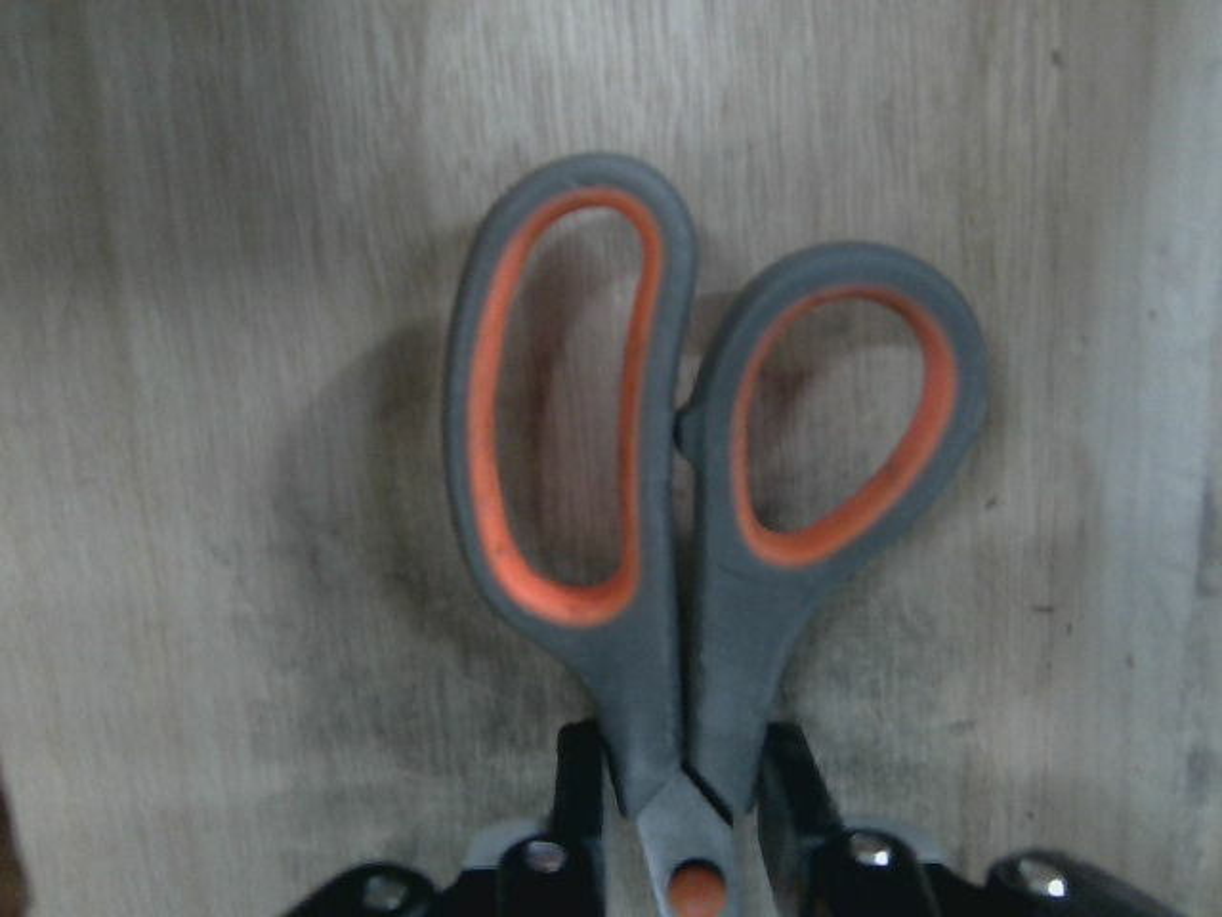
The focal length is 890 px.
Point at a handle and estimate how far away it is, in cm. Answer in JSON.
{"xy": [760, 577], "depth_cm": 13.4}
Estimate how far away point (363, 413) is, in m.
0.146
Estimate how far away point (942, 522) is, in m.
0.153
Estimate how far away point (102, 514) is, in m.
0.149
